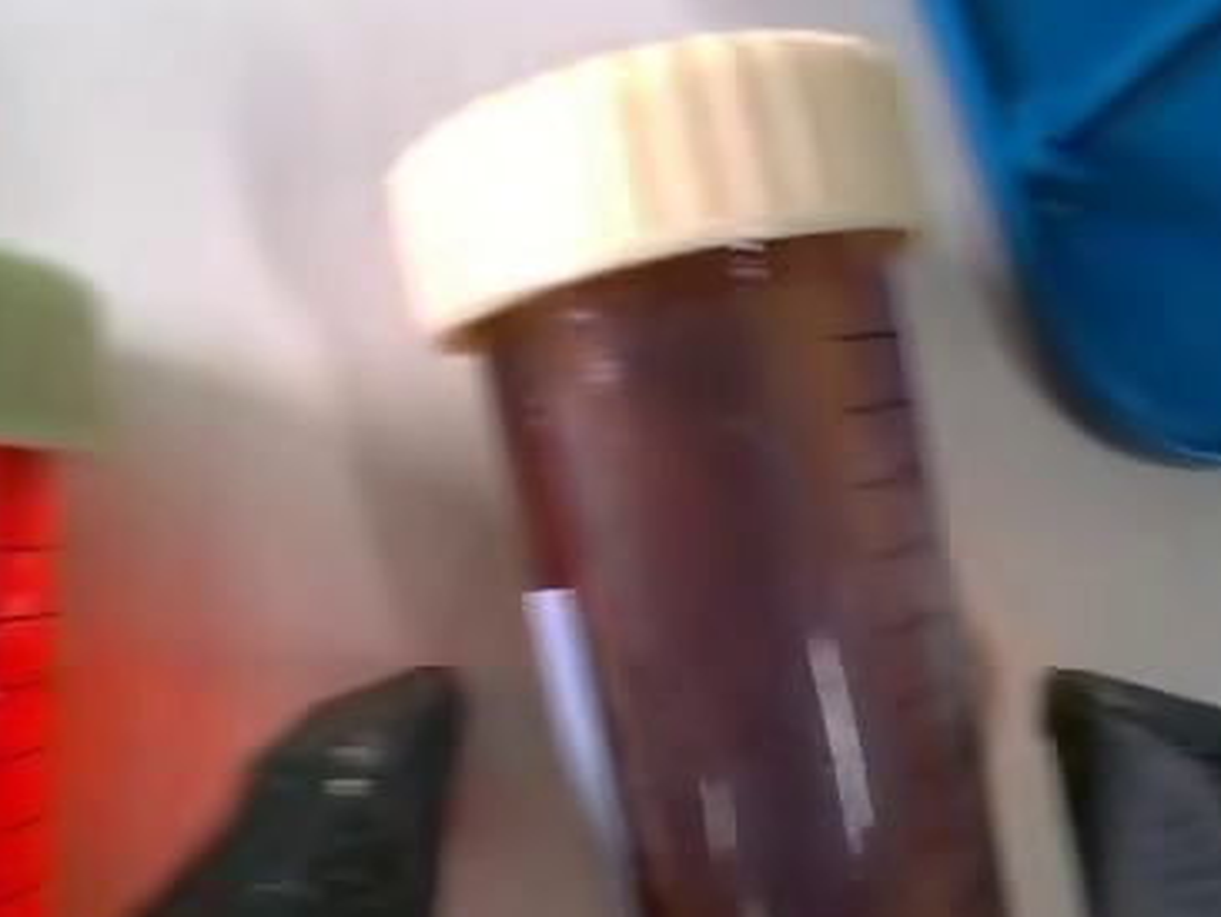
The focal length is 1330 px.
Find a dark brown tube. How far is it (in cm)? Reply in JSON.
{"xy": [707, 409], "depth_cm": 8.2}
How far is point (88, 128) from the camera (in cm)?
10.5
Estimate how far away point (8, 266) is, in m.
0.084
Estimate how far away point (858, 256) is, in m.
0.085
